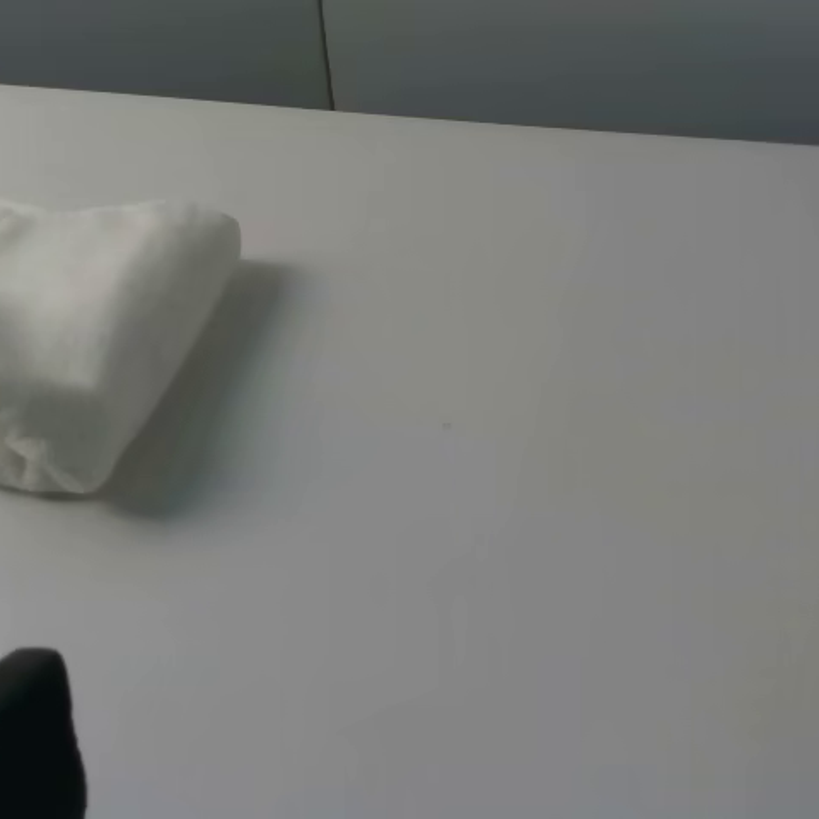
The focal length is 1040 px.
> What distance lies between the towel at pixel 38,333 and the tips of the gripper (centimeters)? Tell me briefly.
From the end effector fingertips to the towel at pixel 38,333 it is 39.6cm.
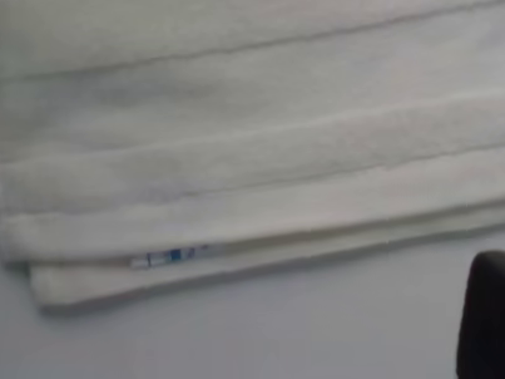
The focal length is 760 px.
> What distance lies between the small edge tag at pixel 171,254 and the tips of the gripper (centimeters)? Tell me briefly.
From the end effector fingertips to the small edge tag at pixel 171,254 it is 14.6cm.
